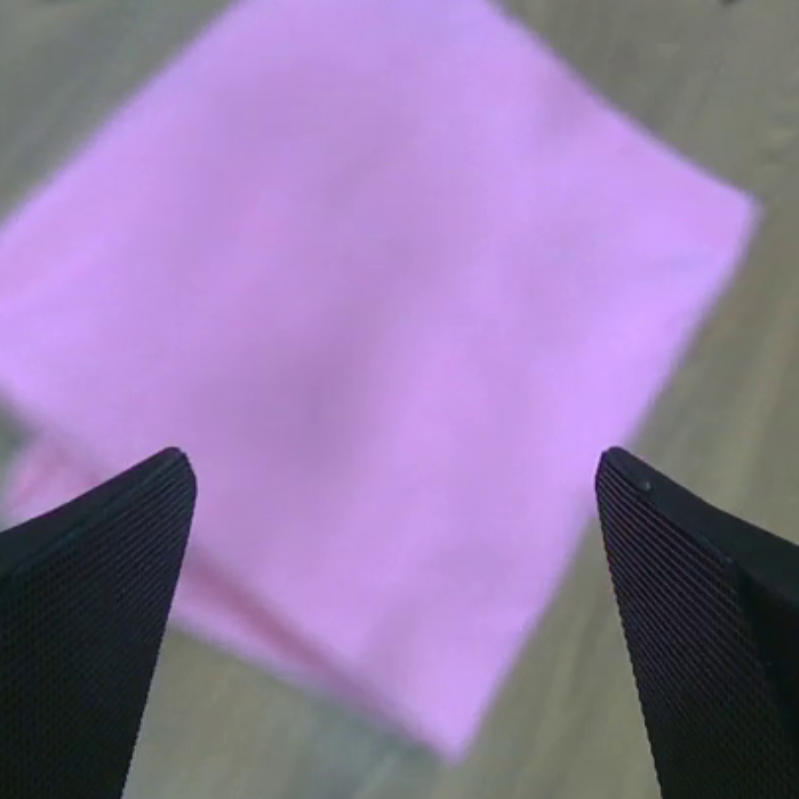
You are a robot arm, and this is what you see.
the cloth at [366, 262] lateral offset from jaws = left: 0.014 m
the cloth at [366, 262] forward separation from fingertips along the tool axis = 0.130 m
